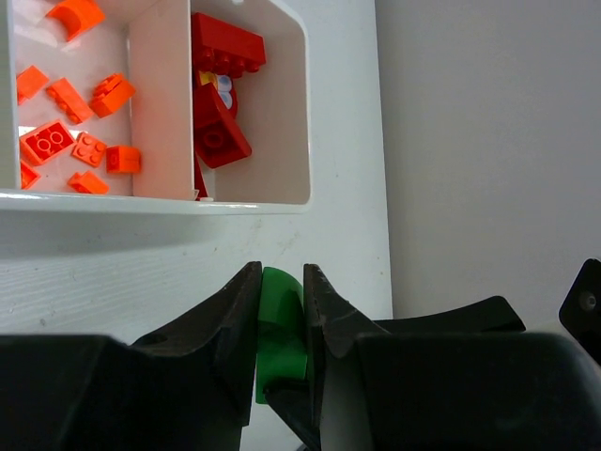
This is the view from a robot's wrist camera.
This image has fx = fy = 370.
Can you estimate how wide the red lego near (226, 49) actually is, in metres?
That'd be about 0.034 metres.

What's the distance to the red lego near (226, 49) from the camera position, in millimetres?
Around 236 millimetres.

